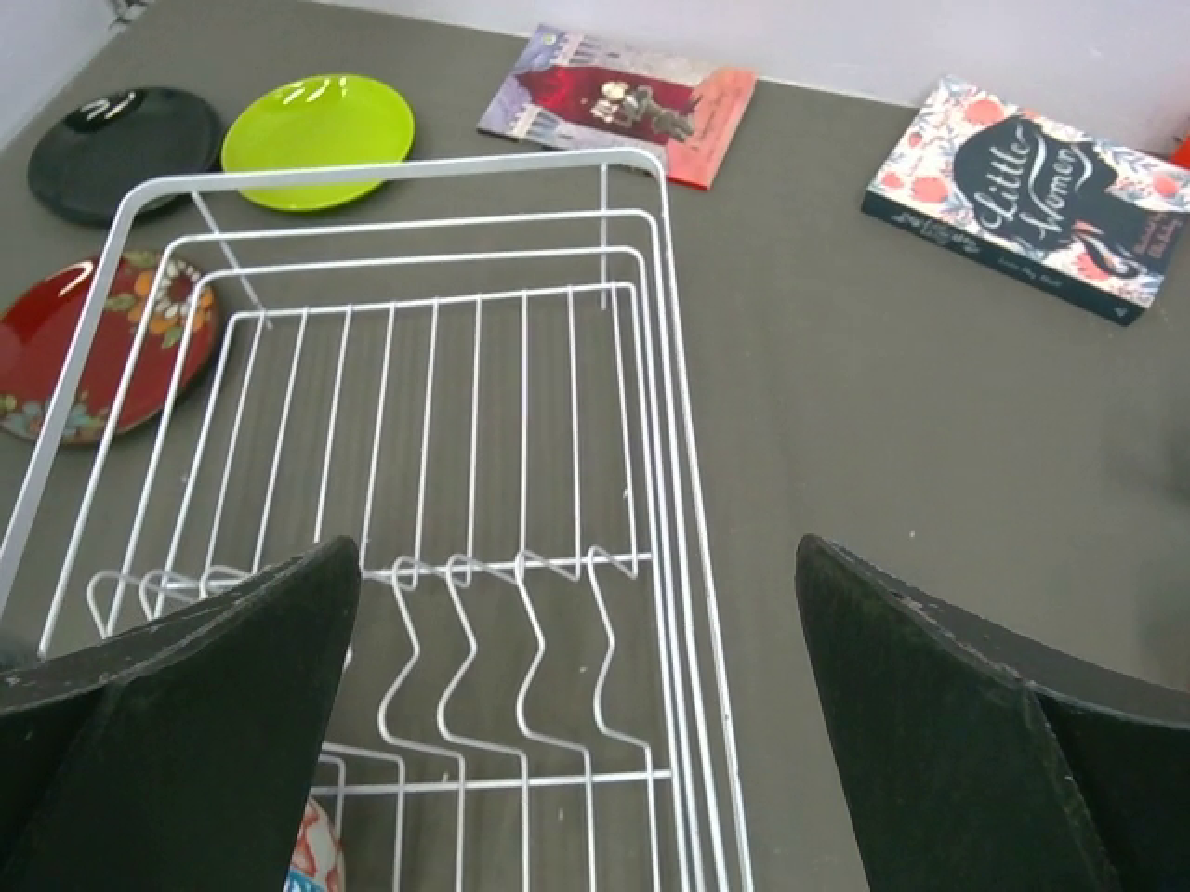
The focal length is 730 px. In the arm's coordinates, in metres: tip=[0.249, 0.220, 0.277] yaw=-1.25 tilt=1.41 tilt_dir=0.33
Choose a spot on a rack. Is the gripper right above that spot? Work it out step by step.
Rack: at (452, 391)
Spot straight below the gripper: (605, 748)
Error right in the picture: about -0.098 m
Error up in the picture: about 0.218 m
Picture right, in the arm's axes = (cos(yaw), sin(yaw)) = (cos(-1.25), sin(-1.25)) = (0.315, -0.949)
Picture up, in the arm's axes = (-sin(yaw), cos(yaw)) = (0.949, 0.315)
Move = error right * picture right + error up * picture up = -0.098 * (0.315, -0.949) + 0.218 * (0.949, 0.315) = (0.176, 0.162) m
New position = tip + move = (0.249, 0.220) + (0.176, 0.162) = (0.425, 0.382) m
Length of the move = sqrt(0.176^2 + 0.162^2) = 0.239 m
Lined up (within 0.02 m)? 0.239 >= 0.02, so no
